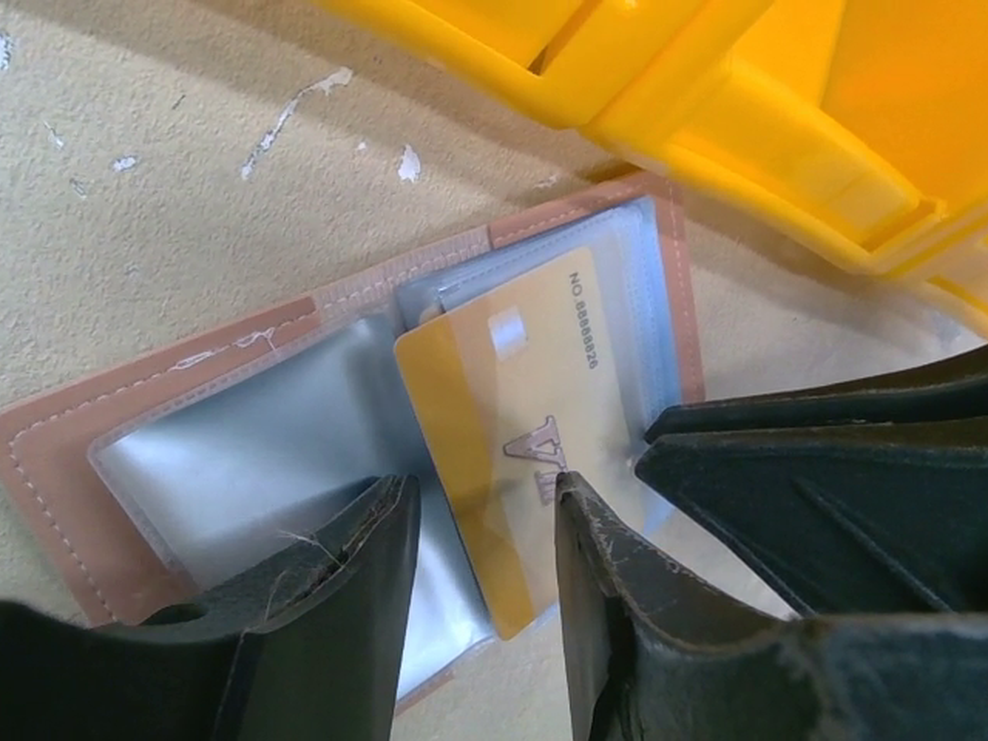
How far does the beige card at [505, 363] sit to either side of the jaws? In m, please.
Right 0.005 meters.
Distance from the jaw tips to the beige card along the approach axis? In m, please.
Approximately 0.026 meters.
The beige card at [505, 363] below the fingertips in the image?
No.
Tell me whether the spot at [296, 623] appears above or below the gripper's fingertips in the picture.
Below.
